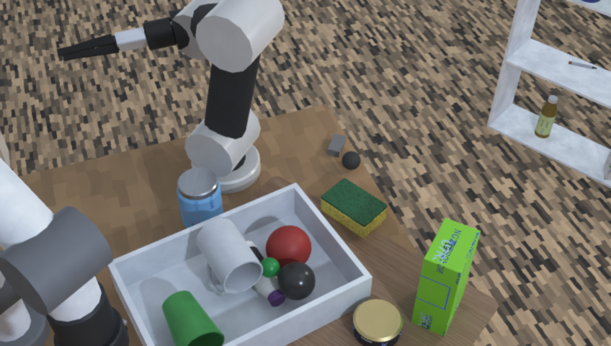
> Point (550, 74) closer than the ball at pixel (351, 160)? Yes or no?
no
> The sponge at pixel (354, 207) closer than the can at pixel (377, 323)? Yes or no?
no
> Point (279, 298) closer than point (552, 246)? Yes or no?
yes
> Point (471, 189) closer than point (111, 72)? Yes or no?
yes
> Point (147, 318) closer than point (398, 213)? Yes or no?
yes
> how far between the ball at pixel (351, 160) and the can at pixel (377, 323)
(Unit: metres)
0.40
